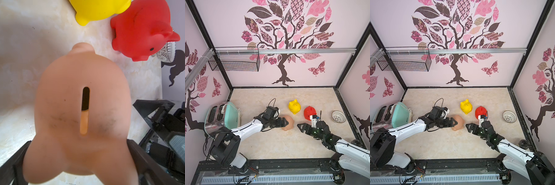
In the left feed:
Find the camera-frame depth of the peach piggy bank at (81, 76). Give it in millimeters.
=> It's roughly 72 millimeters from the lens.
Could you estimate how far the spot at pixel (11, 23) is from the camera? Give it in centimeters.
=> I'd estimate 11.4 centimeters.
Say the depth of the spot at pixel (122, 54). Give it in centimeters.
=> Close to 30.2 centimeters.
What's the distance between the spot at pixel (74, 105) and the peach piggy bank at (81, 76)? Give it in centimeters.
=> About 1.9 centimeters apart.
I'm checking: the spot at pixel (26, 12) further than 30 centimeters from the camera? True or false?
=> False
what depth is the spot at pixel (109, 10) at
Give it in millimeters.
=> It's about 151 millimeters away.
